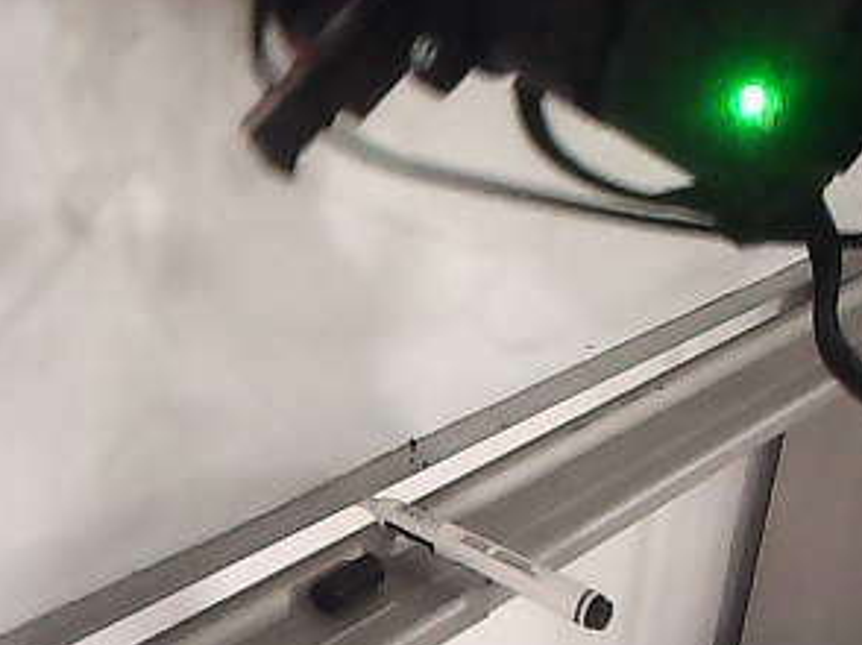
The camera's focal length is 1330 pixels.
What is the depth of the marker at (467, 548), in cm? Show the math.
Actual size ≈ 12.0 cm
Edge pixels: (368, 499), (612, 621)
Size in pixels = √((612 − 368)² + (621 − 499)²) = 273 px
Distance = focal length × actual size ÷ size in pixels = 1330 × 12.0 ÷ 273 = 58.5 cm
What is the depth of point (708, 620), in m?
1.753
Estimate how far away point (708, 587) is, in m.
1.707
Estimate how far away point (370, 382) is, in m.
0.589
